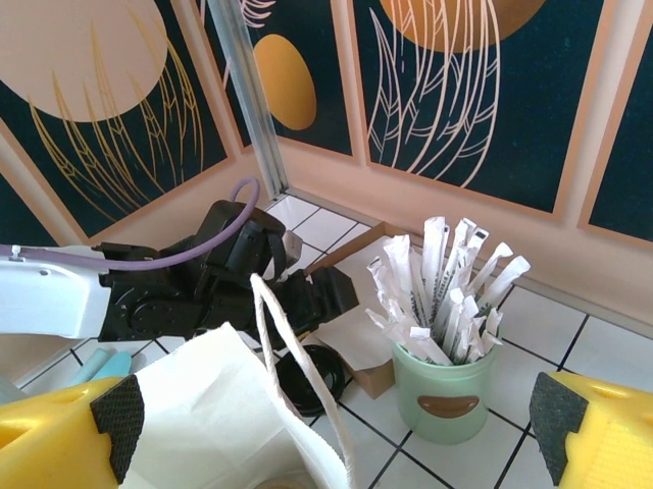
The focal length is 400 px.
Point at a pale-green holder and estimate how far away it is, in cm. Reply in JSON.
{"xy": [449, 408], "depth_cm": 39.0}
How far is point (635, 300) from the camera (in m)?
0.519
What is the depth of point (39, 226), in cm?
63.0
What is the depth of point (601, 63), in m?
0.402
